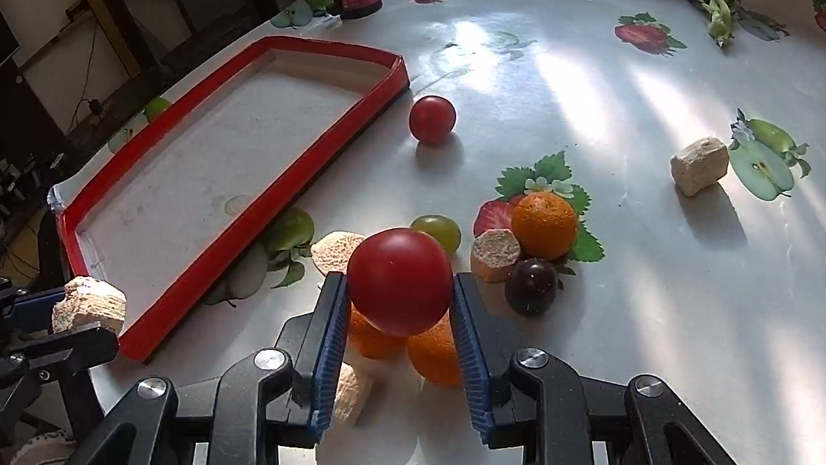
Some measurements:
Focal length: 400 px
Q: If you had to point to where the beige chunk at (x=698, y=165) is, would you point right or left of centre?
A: right
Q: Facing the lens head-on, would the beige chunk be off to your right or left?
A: left
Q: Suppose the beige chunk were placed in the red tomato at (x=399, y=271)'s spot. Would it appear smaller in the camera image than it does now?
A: no
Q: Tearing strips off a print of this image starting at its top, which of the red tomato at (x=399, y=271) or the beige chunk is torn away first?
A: the beige chunk
